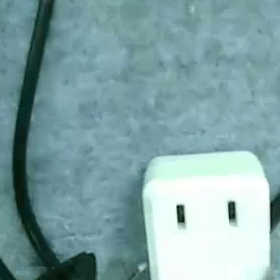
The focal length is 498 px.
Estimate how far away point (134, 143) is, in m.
0.14
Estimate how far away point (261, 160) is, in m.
0.14
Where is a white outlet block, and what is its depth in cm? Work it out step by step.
Pixel: (206, 246)
Endpoints: (148, 259), (270, 252)
Span in the image = √((270 - 148)² + (259 - 252)²) = 122 px
Physical span ≈ 3.2 cm
Distance = focal length × physical span / span in the image = 498 × 3.2 / 122 = 13.1 cm
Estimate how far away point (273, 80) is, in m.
0.14
